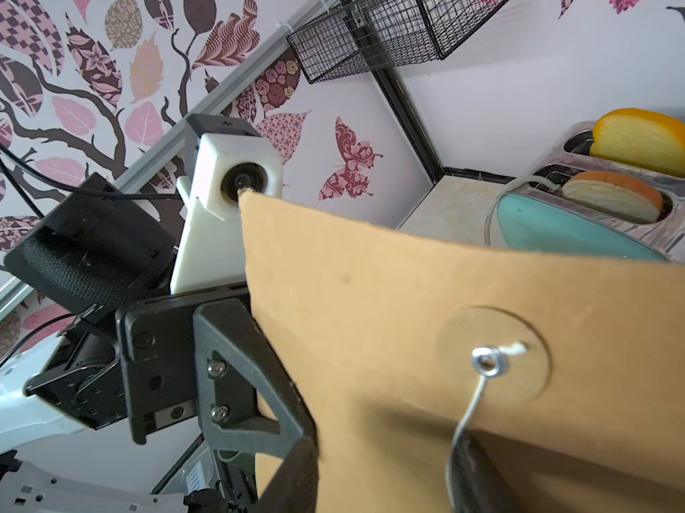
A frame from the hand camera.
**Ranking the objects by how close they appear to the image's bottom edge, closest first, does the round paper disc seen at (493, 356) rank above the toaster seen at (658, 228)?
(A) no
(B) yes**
B

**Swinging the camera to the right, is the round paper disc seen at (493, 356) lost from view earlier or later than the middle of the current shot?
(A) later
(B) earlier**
A

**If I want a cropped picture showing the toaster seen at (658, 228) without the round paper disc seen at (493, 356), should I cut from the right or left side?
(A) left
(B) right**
A

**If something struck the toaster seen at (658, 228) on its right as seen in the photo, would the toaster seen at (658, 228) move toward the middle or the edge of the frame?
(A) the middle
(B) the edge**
A

